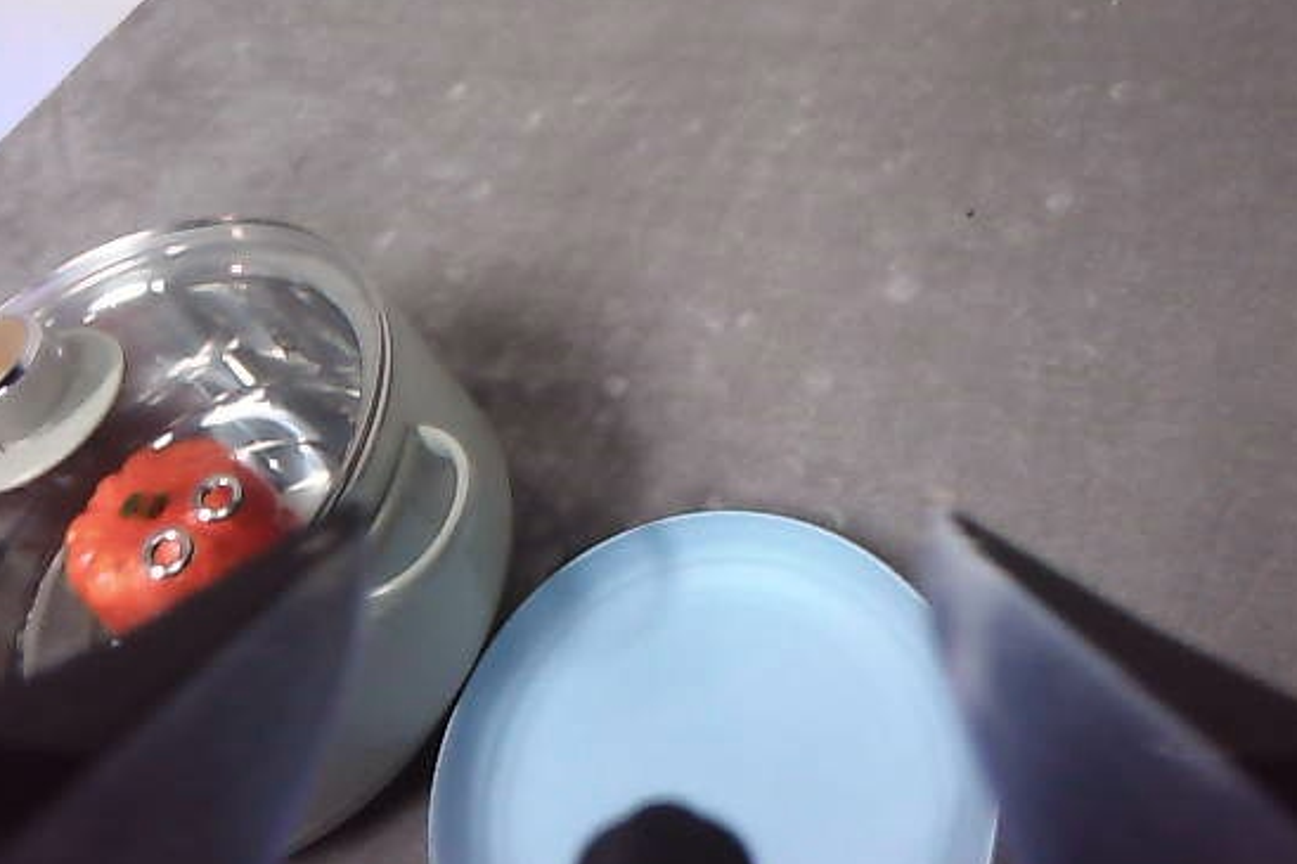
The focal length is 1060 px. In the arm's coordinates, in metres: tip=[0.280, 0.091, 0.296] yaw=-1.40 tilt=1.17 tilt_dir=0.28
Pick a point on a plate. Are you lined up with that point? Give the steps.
Plate: at (701, 708)
Going straight down, the gripper lands: below the picture
Offset right in the picture ~ -0.045 m
Offset up in the picture ~ 0.108 m
Picture right, in the arm's axes = (cos(yaw), sin(yaw)) = (cos(-1.40), sin(-1.40)) = (0.170, -0.985)
Picture up, in the arm's axes = (-sin(yaw), cos(yaw)) = (0.985, 0.170)
Move = offset right * picture right + offset up * picture up = -0.045 * (0.170, -0.985) + 0.108 * (0.985, 0.170) = (0.099, 0.063) m
Target = tip + move = (0.280, 0.091) + (0.099, 0.063) = (0.379, 0.154) m
Length of the move = sqrt(0.099**2 + 0.063**2) = 0.117 m
Lined up (within 0.02 m)? 0.117 >= 0.02, so no
